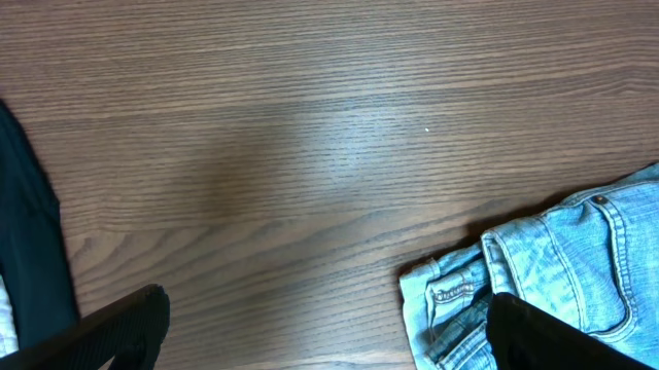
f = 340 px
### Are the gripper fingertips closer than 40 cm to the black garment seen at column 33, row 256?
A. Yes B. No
A

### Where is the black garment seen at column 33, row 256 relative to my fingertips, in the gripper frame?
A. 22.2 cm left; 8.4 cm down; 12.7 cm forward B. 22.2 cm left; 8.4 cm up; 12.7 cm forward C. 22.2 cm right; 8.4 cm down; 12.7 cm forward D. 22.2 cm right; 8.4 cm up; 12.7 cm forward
A

